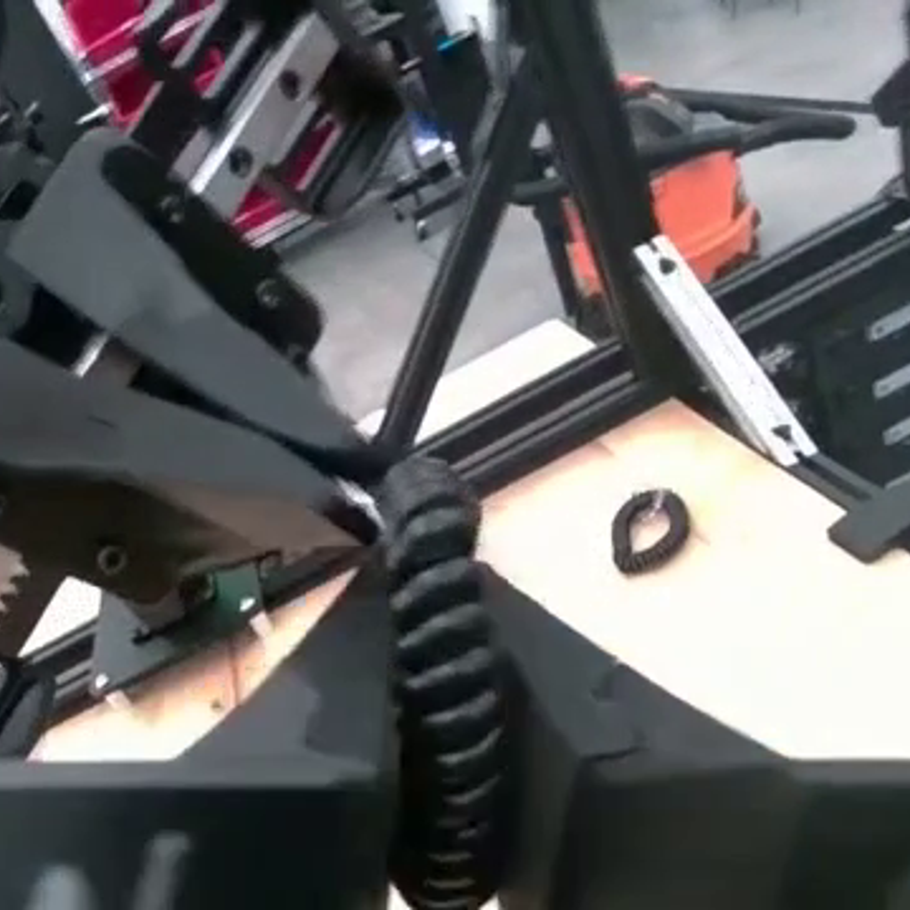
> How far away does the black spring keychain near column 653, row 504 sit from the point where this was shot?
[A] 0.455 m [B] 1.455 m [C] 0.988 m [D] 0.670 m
[A]
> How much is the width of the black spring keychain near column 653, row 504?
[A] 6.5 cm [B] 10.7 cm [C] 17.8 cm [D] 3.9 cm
[D]
